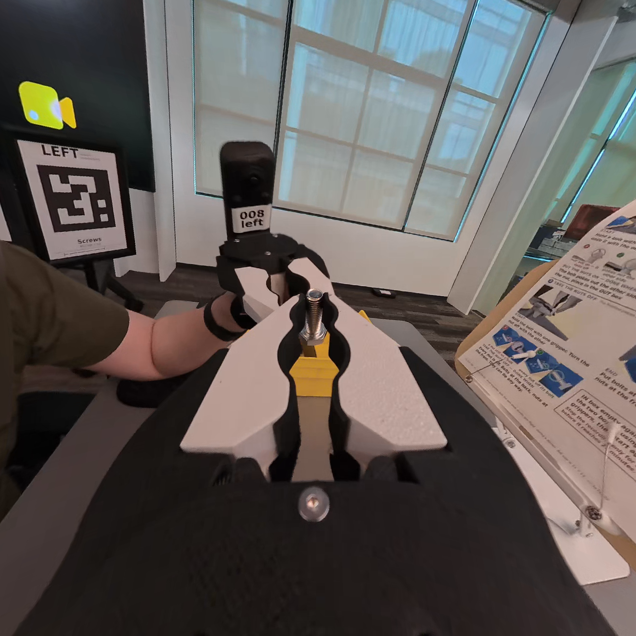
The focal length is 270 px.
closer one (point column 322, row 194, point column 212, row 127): point column 212, row 127
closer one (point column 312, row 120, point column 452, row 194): point column 312, row 120
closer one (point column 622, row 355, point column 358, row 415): point column 358, row 415
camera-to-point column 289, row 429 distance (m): 0.07
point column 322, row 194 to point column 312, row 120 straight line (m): 0.64
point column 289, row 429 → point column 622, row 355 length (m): 0.41
